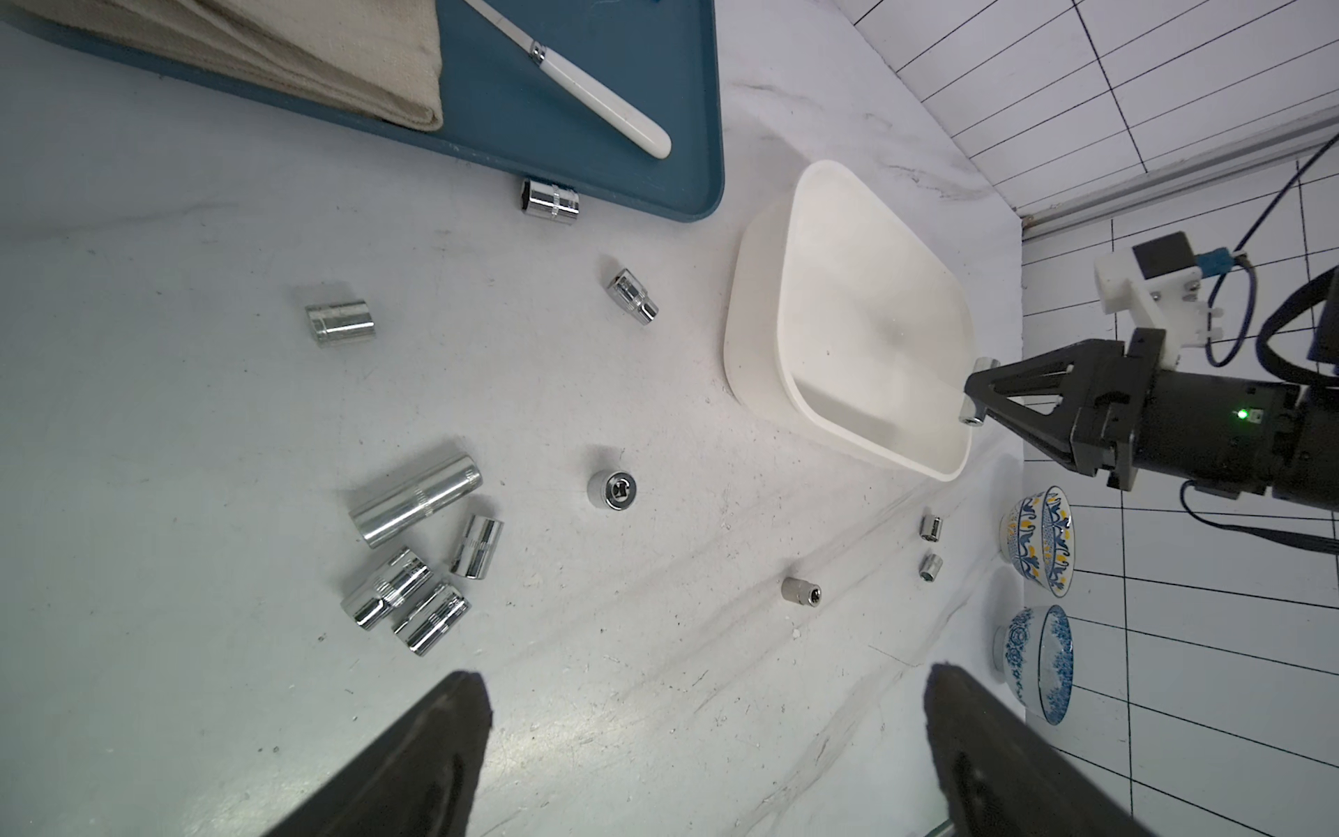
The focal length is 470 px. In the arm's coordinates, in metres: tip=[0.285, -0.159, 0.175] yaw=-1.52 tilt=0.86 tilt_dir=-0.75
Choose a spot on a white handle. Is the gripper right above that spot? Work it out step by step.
White handle: pixel (593, 94)
Spot straight below the gripper: (474, 566)
Gap right in the image ≈ 0.051 m
Gap up in the image ≈ 0.227 m
Image right, in the arm's axes = (cos(yaw), sin(yaw)) = (cos(-1.52), sin(-1.52)) = (0.051, -0.999)
Image up, in the arm's axes = (-sin(yaw), cos(yaw)) = (0.999, 0.051)
Move = gap right × image right + gap up × image up = 0.051 × (0.051, -0.999) + 0.227 × (0.999, 0.051) = (0.229, -0.039) m
Target = tip + move = (0.285, -0.159) + (0.229, -0.039) = (0.514, -0.198) m
Distance to move = √(0.229² + (-0.039)²) = 0.232 m
Lined up (within 0.02 m)? 0.232 ≥ 0.02, so no
